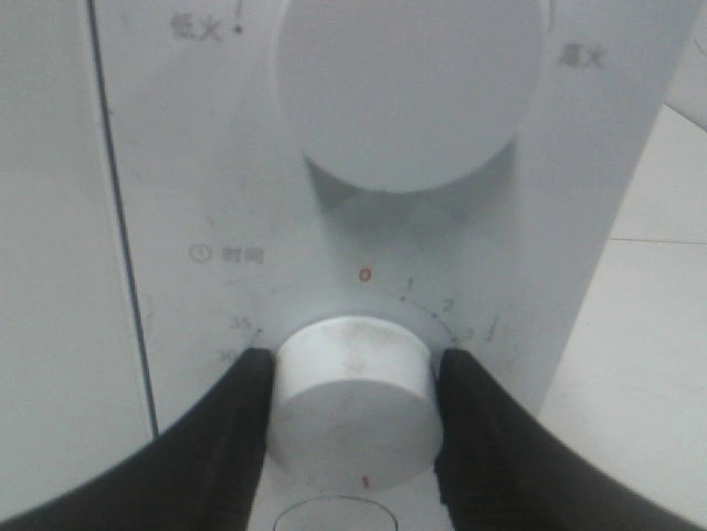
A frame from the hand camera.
| object width the round white timer knob | 33 mm |
| the larger white dial distance to camera | 75 mm |
| the round white timer knob depth (from camera) | 106 mm |
